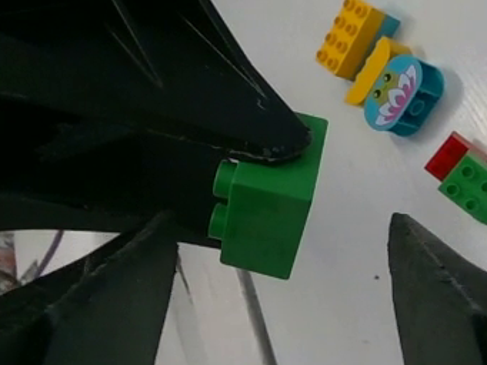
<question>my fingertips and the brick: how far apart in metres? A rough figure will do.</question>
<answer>about 0.02 m</answer>
